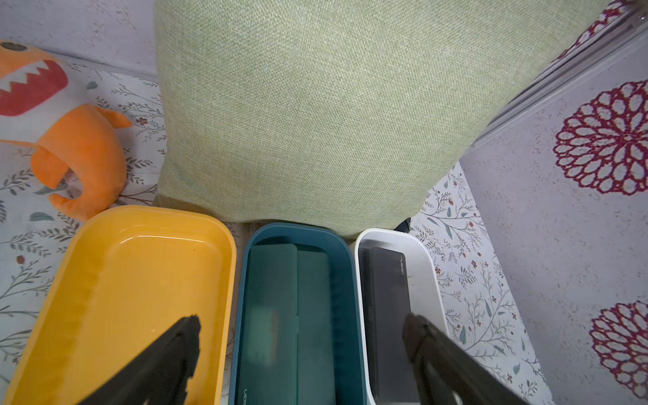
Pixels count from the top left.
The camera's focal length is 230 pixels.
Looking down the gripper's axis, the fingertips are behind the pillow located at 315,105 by 5.9 in.
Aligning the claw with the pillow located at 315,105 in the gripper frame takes 0.3 in right and 2.7 in up.
